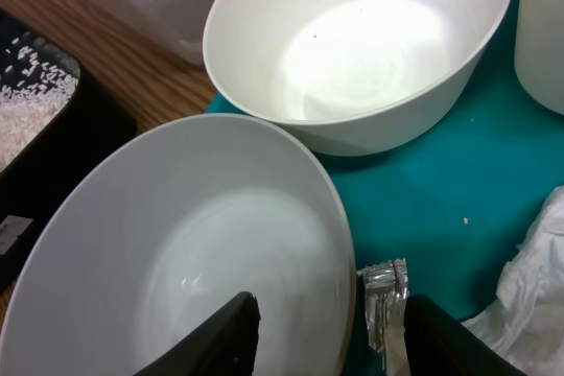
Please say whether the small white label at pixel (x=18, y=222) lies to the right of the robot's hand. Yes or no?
No.
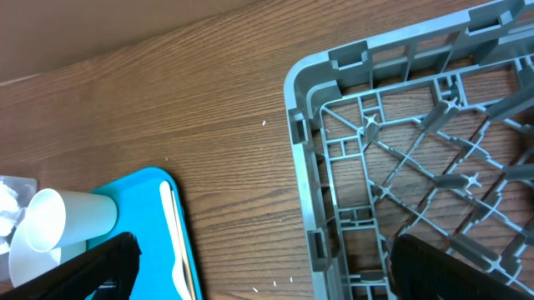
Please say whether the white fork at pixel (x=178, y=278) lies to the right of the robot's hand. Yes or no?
No.
